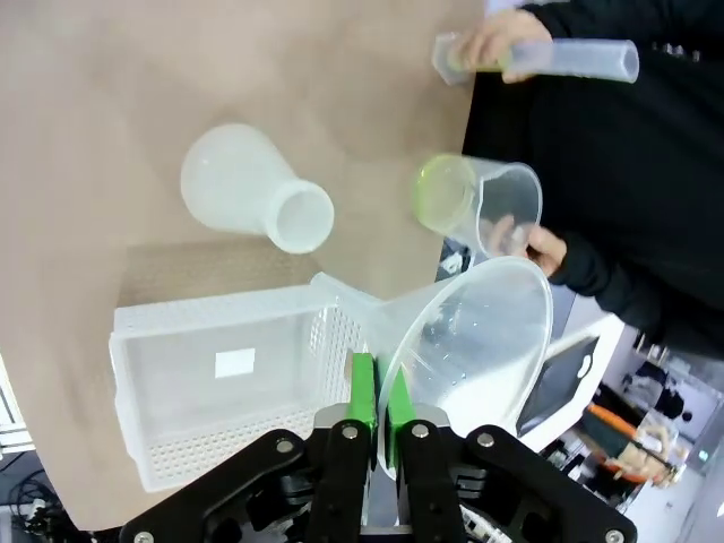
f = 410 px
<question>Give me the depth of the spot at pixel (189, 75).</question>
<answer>32.2 cm</answer>
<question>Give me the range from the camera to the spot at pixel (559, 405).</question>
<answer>138.6 cm</answer>
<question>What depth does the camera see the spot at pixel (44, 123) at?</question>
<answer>25.9 cm</answer>
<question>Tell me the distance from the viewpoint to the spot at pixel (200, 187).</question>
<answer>33.1 cm</answer>
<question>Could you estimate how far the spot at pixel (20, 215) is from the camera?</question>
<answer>27.3 cm</answer>
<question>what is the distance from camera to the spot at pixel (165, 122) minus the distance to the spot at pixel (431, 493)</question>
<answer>25.0 cm</answer>
